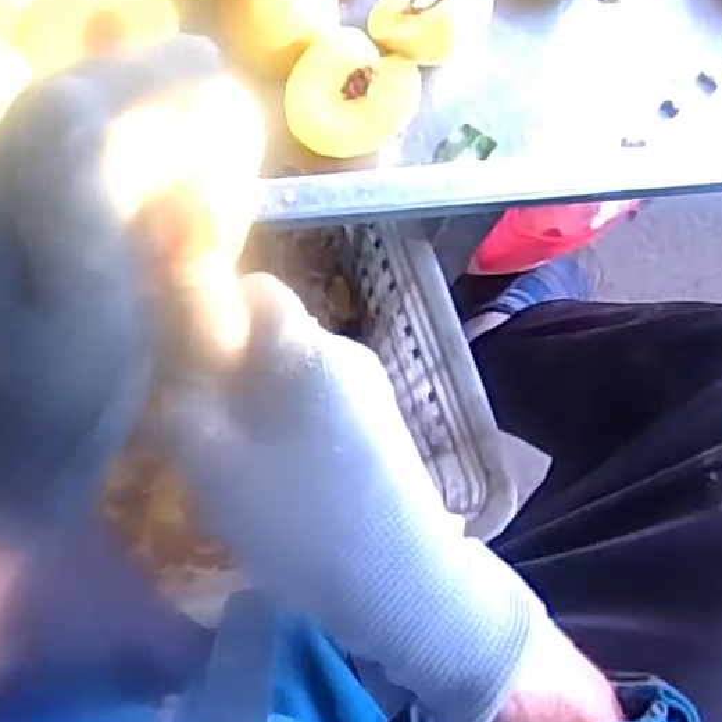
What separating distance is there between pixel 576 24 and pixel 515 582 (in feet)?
1.245

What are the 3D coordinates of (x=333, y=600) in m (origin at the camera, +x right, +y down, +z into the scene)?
(-0.009, 0.067, 0.247)

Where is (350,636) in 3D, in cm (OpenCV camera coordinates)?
(-0.4, 7.6, 24.5)

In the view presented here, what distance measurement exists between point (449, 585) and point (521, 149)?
1.002ft

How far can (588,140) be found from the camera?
0.497 meters

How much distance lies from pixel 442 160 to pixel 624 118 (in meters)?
0.109

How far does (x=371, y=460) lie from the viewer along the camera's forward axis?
0.263m

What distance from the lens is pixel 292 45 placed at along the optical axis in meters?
0.451

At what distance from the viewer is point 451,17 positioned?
1.515 ft

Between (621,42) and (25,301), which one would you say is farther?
(621,42)

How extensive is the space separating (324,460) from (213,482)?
0.033 m

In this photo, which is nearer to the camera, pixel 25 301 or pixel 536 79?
pixel 25 301

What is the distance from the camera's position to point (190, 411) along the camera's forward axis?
25.2 cm

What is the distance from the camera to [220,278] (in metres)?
0.256

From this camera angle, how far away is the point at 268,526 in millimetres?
249

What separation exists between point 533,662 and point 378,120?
30.2 cm

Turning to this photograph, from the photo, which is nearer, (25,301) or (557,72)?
(25,301)

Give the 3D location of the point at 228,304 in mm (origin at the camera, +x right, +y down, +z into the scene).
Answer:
(-40, -17, 256)

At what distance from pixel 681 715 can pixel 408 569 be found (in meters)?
0.083

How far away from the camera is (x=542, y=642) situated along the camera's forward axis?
259 mm

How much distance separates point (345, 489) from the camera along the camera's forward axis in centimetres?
25.4
